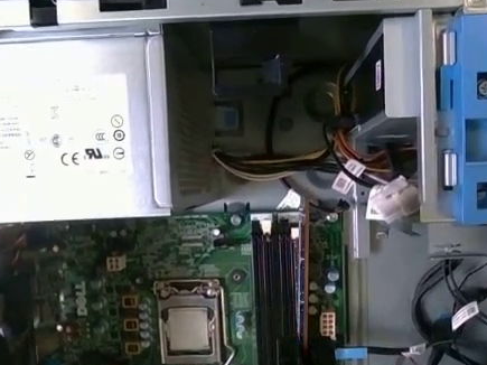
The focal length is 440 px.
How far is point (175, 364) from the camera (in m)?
0.34
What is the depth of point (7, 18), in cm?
17.4
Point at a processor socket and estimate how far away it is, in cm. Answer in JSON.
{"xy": [187, 330], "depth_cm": 33.6}
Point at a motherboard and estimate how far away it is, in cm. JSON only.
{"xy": [91, 279], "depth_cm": 33.9}
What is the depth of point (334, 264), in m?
0.33
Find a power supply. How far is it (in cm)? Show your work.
Pixel: (34, 132)
Opposite edges: (56, 36), (64, 220)
Apparent span = √((64 − 56)² + (220 − 36)²) = 184 px
Real span ≈ 7.7 cm
Depth = focal length × real span / apparent span = 440 × 7.7 / 184 = 18.4 cm
